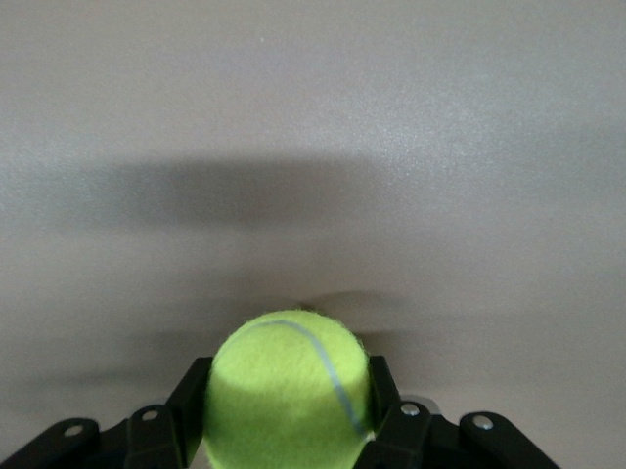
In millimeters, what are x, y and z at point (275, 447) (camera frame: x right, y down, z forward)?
(-12, 65, 116)

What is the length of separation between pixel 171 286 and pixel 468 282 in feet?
0.436

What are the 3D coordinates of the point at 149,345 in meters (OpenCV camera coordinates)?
(-0.078, 0.051, 0.177)

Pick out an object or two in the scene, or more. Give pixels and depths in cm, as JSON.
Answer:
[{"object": "ball", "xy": [288, 386], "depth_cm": 12.0}]

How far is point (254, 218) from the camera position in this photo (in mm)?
166

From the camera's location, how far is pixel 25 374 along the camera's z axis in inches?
7.14

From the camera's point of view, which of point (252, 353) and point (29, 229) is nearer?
point (252, 353)

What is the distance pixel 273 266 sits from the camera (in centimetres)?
16.9

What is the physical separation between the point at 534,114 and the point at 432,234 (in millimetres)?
64

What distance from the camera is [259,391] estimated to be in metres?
0.120

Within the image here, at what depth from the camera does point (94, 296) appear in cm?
17.4

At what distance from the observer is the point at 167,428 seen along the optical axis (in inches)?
4.22

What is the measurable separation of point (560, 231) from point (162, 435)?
6.64 inches

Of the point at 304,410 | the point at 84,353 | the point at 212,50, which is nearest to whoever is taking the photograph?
the point at 304,410

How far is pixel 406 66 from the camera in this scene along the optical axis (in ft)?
0.504

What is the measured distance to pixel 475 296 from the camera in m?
0.168

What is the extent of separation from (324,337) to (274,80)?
0.105 meters

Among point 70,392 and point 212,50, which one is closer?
point 212,50
